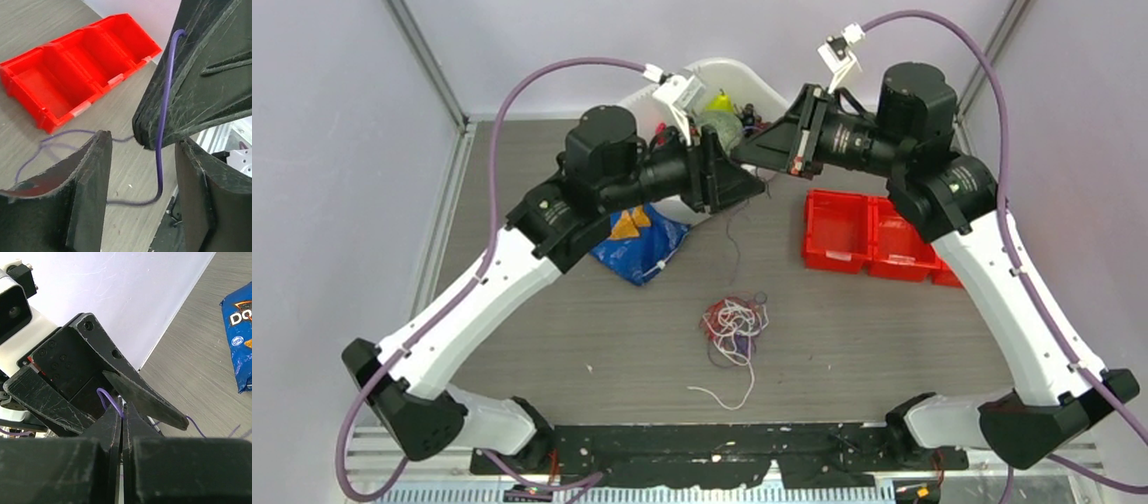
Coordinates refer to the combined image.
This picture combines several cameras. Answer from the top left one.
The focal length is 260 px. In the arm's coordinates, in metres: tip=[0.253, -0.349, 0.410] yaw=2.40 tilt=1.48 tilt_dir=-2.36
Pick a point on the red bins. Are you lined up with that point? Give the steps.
Red bins: at (76, 76)
Spot straight below the gripper: (142, 136)
Error right in the image ≈ 0.004 m
Error up in the image ≈ 0.282 m
Image right, in the arm's axes = (cos(yaw), sin(yaw)) = (cos(2.40), sin(2.40)) = (-0.737, 0.675)
Image up, in the arm's axes = (-sin(yaw), cos(yaw)) = (-0.675, -0.737)
Move = error right × image right + error up × image up = 0.004 × (-0.737, 0.675) + 0.282 × (-0.675, -0.737) = (-0.193, -0.205) m
New position = tip + move = (0.253, -0.349) + (-0.193, -0.205) = (0.060, -0.554) m
Distance to move = √((-0.193)² + (-0.205)²) = 0.282 m
Lined up (within 0.02 m)? 0.282 ≥ 0.02, so no
